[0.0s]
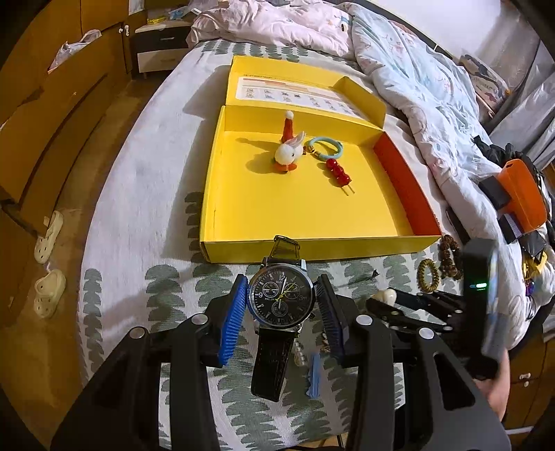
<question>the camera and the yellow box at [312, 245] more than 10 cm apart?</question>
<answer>yes</answer>
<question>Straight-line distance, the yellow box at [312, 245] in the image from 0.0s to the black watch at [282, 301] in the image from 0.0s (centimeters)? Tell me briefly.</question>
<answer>~11.9 cm</answer>
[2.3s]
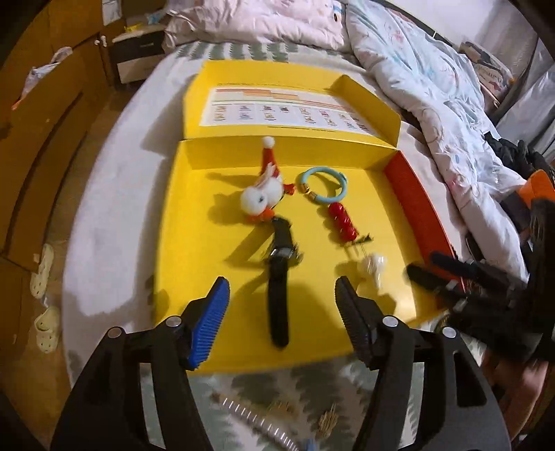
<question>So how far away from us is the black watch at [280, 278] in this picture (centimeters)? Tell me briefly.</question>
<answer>19.5 cm or so.</answer>
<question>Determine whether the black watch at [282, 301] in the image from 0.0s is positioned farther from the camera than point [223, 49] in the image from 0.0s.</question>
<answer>no</answer>
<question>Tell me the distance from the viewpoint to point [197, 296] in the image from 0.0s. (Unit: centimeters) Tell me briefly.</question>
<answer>Looks like 22.0 cm.</answer>
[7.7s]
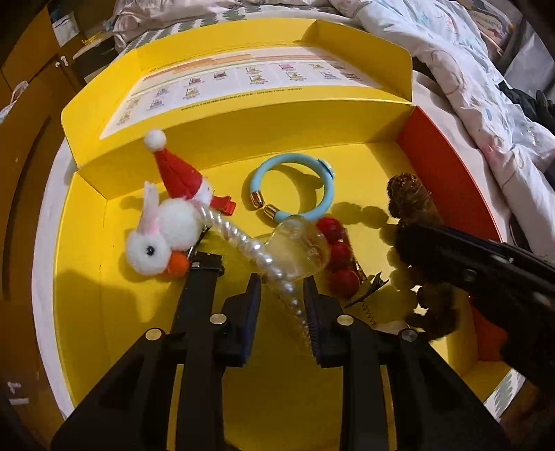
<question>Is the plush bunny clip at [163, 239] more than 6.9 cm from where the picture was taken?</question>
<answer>yes</answer>
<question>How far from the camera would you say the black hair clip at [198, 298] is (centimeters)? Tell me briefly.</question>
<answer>Maybe 10.9 cm.</answer>
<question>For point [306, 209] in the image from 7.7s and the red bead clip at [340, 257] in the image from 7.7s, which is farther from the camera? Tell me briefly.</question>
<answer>It would be point [306, 209] in the image from 7.7s.</answer>
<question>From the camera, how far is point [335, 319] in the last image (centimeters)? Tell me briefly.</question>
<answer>Point [335, 319] in the last image sits about 7.6 cm away.</answer>
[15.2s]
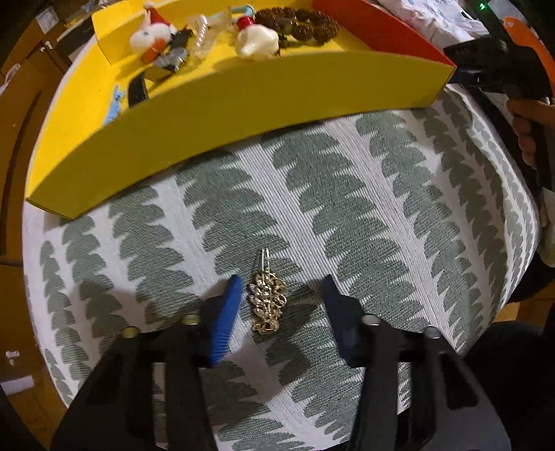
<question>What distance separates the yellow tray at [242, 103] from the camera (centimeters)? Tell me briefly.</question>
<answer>The camera is 9.8 cm from the yellow tray at [242, 103].</answer>
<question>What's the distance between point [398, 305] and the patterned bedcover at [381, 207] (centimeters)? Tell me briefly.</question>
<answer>Around 6.8 cm, point to point.</answer>
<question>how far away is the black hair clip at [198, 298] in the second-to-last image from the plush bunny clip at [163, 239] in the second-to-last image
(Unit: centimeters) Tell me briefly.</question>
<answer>They're about 4.0 cm apart.</answer>
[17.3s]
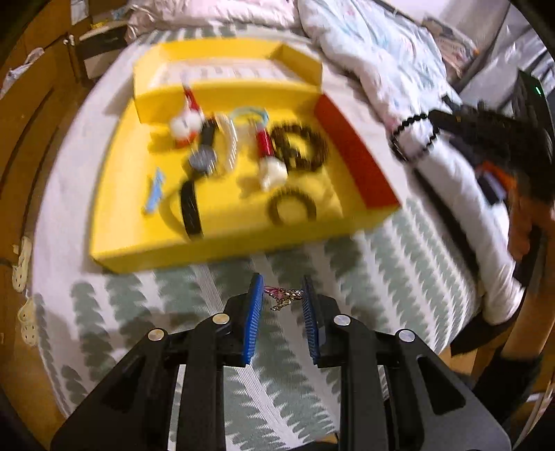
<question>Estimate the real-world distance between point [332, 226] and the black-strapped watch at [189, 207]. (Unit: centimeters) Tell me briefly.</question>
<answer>Around 15.2 cm, point to point.</answer>
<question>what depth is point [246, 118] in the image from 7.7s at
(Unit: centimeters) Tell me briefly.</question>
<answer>I'd estimate 14.5 cm.</answer>
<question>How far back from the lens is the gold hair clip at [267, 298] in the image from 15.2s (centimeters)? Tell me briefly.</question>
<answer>Roughly 12.3 cm from the viewpoint.</answer>
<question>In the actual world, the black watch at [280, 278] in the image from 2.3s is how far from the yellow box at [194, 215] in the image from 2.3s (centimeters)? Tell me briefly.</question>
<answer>Approximately 13.0 cm.</answer>
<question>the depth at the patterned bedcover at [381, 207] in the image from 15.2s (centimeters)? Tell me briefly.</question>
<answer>That's 13.2 cm.</answer>
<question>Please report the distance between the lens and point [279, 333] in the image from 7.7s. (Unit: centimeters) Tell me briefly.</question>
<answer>I'd say 12.5 cm.</answer>
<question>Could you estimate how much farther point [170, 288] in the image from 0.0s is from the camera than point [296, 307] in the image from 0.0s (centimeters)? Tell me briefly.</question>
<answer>Approximately 10.8 cm.</answer>
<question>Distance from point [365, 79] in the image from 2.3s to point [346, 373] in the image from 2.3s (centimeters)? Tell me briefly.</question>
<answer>Just about 77.4 cm.</answer>
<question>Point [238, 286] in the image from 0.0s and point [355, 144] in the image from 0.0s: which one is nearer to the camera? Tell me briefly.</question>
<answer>The closer one is point [238, 286] in the image from 0.0s.</answer>
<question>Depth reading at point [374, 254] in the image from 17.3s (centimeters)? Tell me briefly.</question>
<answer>Somewhere near 26.8 cm.</answer>
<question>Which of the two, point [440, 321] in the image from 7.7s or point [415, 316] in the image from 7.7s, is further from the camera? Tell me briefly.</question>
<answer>Point [415, 316] in the image from 7.7s lies farther out.</answer>
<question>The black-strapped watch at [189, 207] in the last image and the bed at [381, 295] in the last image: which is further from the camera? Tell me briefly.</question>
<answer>Probably the bed.</answer>
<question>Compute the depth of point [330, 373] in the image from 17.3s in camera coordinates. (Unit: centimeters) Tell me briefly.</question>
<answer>Maybe 20.2 cm.</answer>
